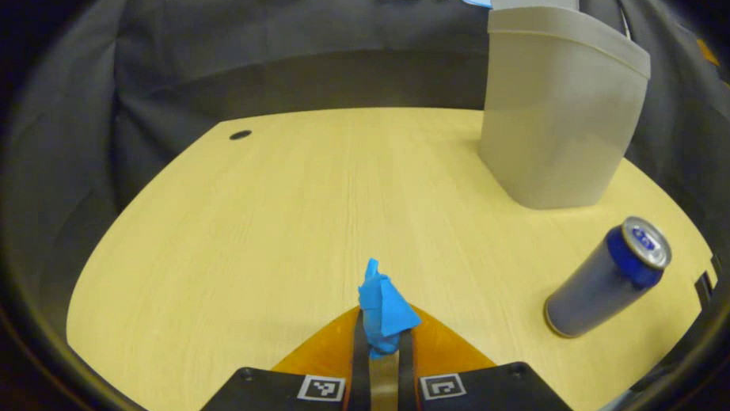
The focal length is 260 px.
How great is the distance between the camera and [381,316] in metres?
0.10

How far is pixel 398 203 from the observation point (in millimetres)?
322

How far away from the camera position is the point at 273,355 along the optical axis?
0.533ft

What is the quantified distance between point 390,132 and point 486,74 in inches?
16.25

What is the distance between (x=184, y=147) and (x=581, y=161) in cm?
109.7

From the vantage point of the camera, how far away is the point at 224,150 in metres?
0.50

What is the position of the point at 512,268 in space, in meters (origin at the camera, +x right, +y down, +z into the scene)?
(0.153, 0.076, 0.226)

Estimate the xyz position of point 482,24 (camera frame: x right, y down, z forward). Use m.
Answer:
(0.329, -0.593, 0.490)

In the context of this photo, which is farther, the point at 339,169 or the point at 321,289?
the point at 339,169

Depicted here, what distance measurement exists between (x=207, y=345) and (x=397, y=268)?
205 mm

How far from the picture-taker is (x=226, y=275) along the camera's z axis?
0.761ft

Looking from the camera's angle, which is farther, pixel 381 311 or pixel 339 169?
pixel 339 169

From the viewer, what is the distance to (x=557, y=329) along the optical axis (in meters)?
0.15

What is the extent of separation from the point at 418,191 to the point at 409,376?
0.30 m

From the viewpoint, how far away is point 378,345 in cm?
9.6

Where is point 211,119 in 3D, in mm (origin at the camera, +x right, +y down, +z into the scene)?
(-515, -317, 690)

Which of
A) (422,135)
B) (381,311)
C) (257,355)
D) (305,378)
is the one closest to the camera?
(305,378)

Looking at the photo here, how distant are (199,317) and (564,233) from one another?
0.44 meters

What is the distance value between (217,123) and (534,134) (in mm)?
859

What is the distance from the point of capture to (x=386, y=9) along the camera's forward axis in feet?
1.60

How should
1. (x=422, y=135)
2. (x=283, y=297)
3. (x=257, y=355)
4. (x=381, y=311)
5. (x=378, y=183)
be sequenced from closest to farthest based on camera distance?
(x=381, y=311) < (x=257, y=355) < (x=283, y=297) < (x=378, y=183) < (x=422, y=135)

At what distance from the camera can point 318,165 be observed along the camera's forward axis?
41.3 cm

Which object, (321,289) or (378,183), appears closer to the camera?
(321,289)
